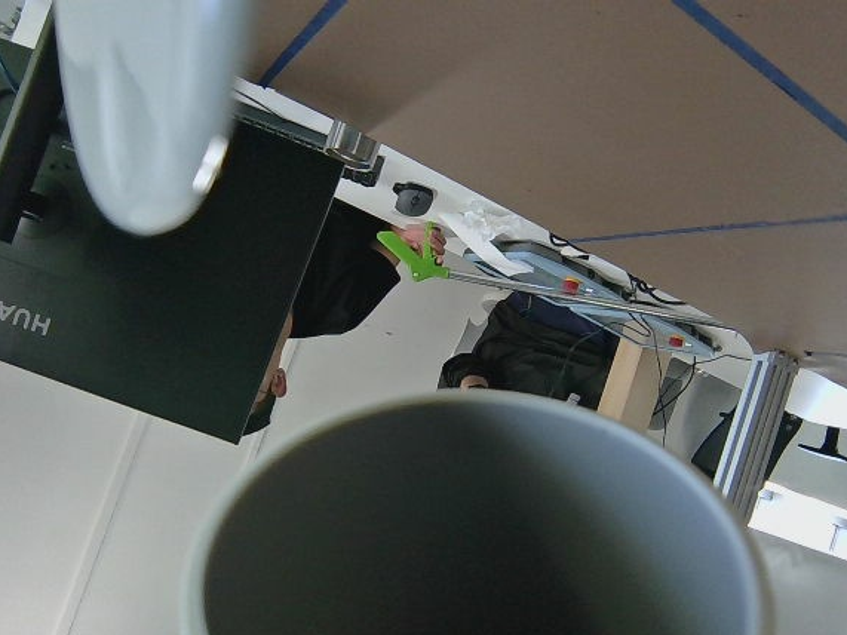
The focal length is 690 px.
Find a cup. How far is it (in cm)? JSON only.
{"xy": [487, 549], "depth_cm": 14.3}
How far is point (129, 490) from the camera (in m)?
2.446
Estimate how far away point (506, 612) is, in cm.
14.8
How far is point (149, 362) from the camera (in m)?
0.692
